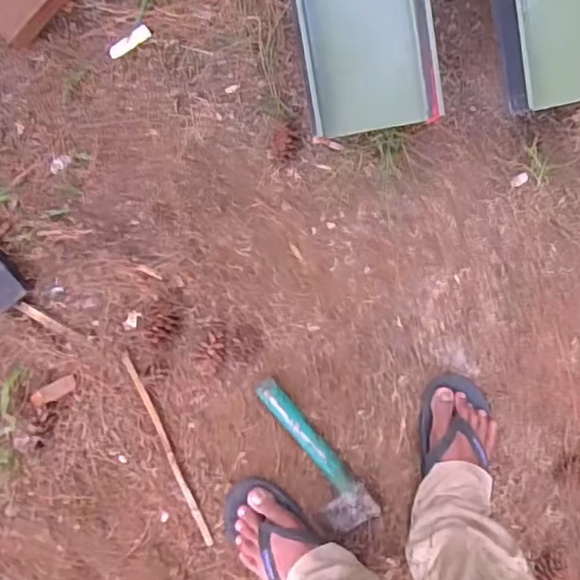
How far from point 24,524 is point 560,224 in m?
0.913

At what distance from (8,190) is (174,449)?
44.6cm

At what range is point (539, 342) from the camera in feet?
2.889

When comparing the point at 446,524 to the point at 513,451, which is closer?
the point at 446,524

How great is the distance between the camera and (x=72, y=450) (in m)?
0.879

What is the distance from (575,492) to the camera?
0.913 meters

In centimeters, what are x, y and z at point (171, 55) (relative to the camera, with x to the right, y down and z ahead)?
(-16.5, -32.6, 82.3)

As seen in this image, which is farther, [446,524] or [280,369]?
[280,369]

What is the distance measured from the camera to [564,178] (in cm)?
84.6

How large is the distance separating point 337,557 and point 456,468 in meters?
0.205

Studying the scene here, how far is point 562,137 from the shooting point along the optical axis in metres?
0.839

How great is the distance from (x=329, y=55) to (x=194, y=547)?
0.720 meters

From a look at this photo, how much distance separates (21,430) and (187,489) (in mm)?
257

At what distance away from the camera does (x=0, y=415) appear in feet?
2.849

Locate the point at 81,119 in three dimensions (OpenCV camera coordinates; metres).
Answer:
(-0.296, -0.242, 0.838)

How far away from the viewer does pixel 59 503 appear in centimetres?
88.4

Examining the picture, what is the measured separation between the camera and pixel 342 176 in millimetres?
844

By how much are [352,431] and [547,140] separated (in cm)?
50.7

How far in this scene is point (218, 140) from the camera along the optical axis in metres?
0.841

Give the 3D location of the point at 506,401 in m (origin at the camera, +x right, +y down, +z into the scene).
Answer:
(0.327, 0.169, 0.894)
